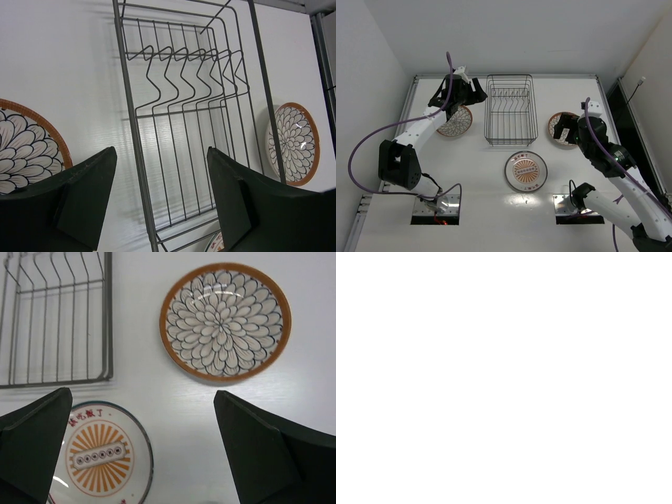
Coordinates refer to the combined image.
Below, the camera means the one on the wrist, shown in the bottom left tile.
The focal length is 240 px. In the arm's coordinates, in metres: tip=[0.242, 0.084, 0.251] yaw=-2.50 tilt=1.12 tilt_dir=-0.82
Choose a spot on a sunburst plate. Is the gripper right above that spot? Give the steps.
Sunburst plate: pixel (101, 451)
Spot straight below the gripper: (177, 411)
Offset right in the picture ≈ -0.132 m
Offset up in the picture ≈ -0.065 m
Picture right, in the arm's axes = (cos(yaw), sin(yaw)) = (cos(-2.50), sin(-2.50)) = (-0.801, -0.598)
Picture up, in the arm's axes = (-sin(yaw), cos(yaw)) = (0.598, -0.801)
Move = offset right · picture right + offset up · picture up = -0.132 · (-0.801, -0.598) + (-0.065) · (0.598, -0.801) = (0.067, 0.131) m
Target = tip + move = (0.242, 0.084) + (0.067, 0.131) = (0.309, 0.215) m
Distance to move = √(0.067² + 0.131²) = 0.147 m
Lined up (within 0.02 m)? 0.147 ≥ 0.02, so no
